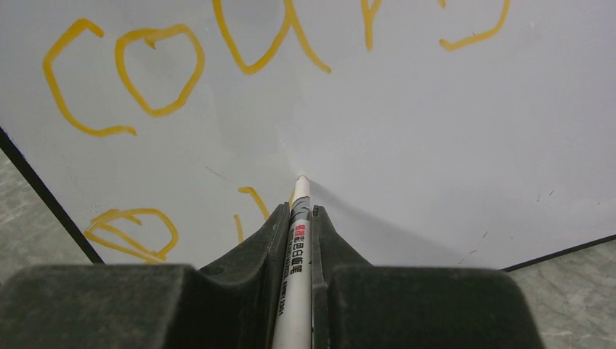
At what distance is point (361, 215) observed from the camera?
209 mm

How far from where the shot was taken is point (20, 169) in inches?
6.14

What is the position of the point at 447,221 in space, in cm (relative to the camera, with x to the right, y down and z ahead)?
(9.6, 3.5, 22.6)

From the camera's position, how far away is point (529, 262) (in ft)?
0.894

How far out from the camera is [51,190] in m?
0.164

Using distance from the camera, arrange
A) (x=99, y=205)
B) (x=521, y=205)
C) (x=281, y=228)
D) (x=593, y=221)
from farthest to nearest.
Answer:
(x=593, y=221) → (x=521, y=205) → (x=99, y=205) → (x=281, y=228)

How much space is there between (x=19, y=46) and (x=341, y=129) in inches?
5.87

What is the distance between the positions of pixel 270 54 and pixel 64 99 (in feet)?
0.319

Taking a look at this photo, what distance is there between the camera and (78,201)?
0.169m

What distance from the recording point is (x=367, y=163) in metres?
0.190

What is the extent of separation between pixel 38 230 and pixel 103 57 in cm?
29.2

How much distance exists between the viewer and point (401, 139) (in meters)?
0.187

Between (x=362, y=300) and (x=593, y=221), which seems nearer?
(x=362, y=300)

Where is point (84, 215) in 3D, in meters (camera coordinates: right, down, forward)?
(-0.127, 0.024, 0.174)

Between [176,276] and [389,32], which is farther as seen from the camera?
[389,32]

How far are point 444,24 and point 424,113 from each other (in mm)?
47

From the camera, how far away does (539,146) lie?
0.208 meters
